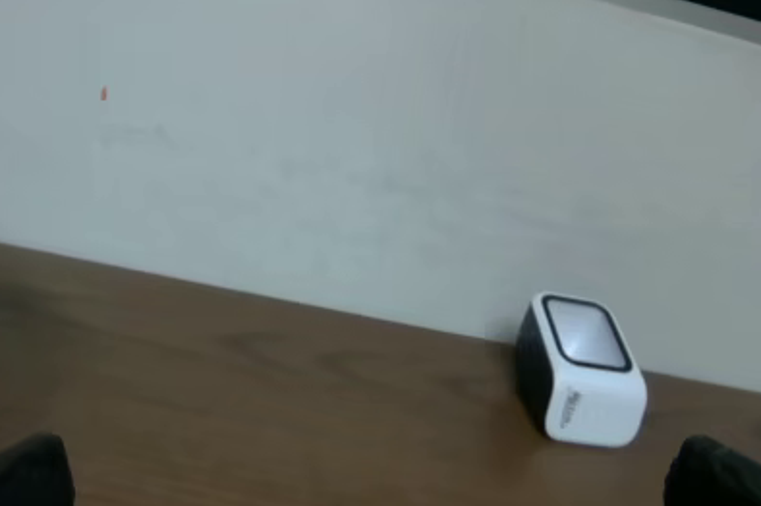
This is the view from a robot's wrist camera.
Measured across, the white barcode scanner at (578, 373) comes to 10.8 centimetres.
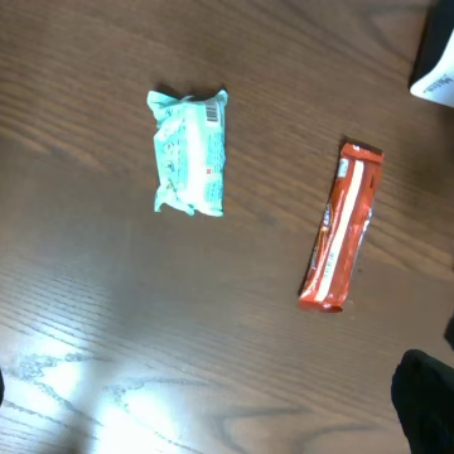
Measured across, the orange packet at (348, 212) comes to 4.6 centimetres.
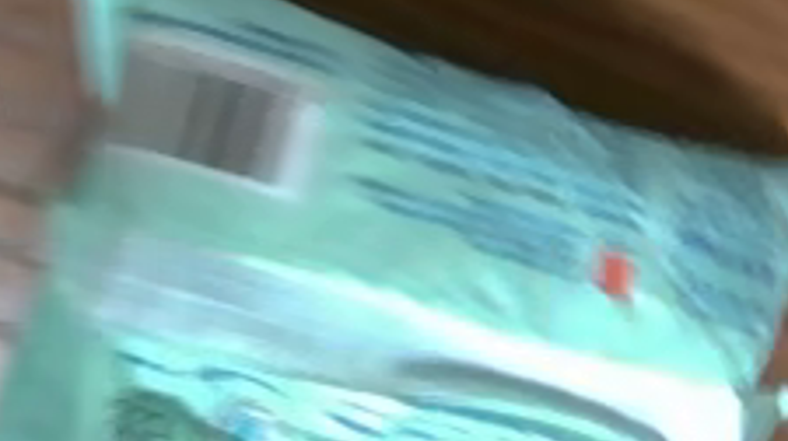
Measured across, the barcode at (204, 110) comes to 1.3 centimetres.
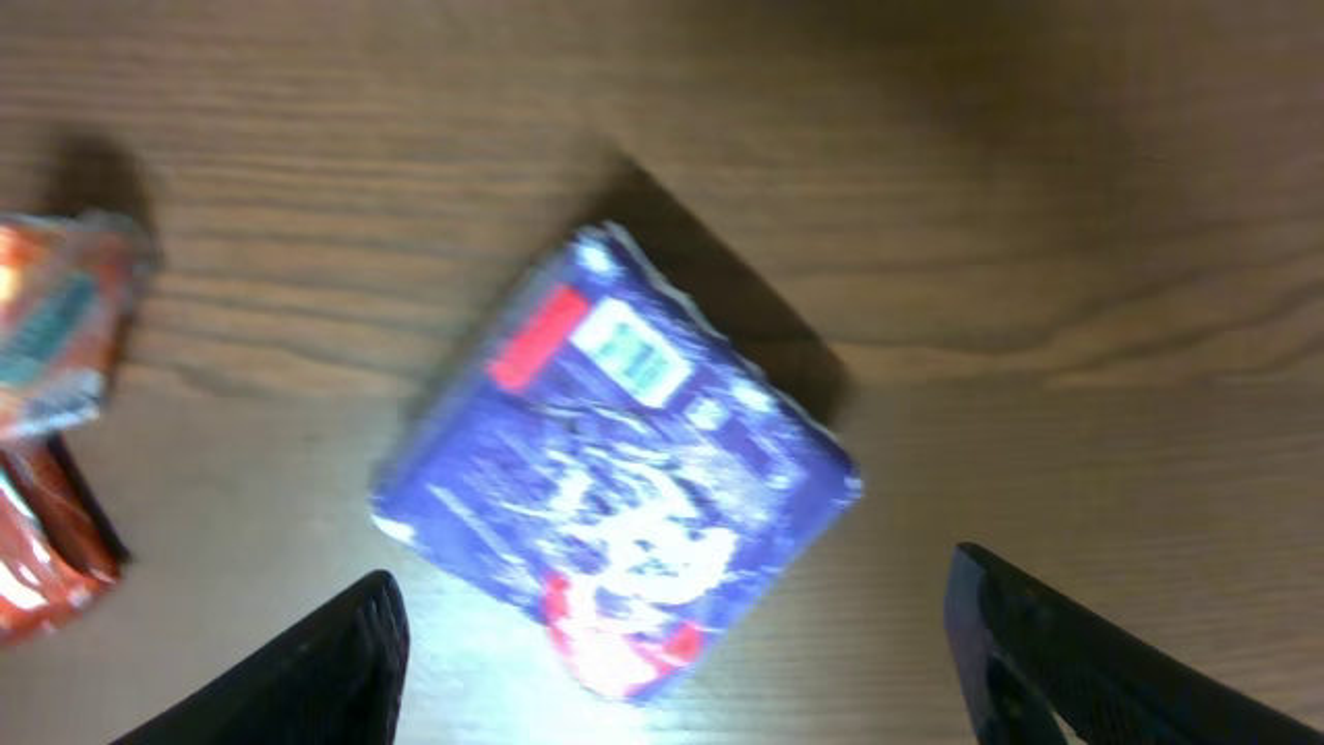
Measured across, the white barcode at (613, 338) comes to 2.0 centimetres.
